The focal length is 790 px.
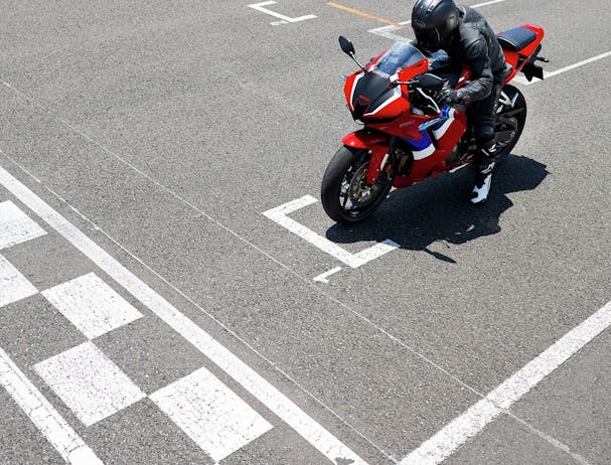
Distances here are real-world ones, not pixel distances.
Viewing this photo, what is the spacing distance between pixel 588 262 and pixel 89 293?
4.10m

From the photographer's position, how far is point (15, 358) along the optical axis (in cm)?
521

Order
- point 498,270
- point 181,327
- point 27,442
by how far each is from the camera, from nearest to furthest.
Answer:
point 27,442 < point 181,327 < point 498,270

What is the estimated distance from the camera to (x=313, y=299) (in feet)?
19.6

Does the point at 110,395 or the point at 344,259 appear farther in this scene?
the point at 344,259

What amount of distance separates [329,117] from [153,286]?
391 cm

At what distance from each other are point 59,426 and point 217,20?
8718mm

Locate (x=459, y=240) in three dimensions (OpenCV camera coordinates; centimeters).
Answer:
(136, 7, 699)

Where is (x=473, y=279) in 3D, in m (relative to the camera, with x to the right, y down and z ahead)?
(1.36, 0.38, 6.41)

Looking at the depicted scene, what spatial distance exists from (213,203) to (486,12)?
325 inches

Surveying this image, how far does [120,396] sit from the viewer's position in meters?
4.93

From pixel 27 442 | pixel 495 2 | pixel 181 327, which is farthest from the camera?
pixel 495 2

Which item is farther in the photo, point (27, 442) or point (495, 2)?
point (495, 2)

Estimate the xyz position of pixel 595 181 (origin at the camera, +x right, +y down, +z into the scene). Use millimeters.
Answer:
(2957, -518, 8078)

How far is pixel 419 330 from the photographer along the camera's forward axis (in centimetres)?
574

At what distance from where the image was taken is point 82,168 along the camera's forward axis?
7.64m

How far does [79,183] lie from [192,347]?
2.70 metres

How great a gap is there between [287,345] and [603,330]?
2.36 metres

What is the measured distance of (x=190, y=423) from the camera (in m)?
4.75

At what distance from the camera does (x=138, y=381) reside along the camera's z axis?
16.6 feet

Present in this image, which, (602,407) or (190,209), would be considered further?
(190,209)

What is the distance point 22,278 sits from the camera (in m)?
5.99

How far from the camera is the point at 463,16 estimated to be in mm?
6832
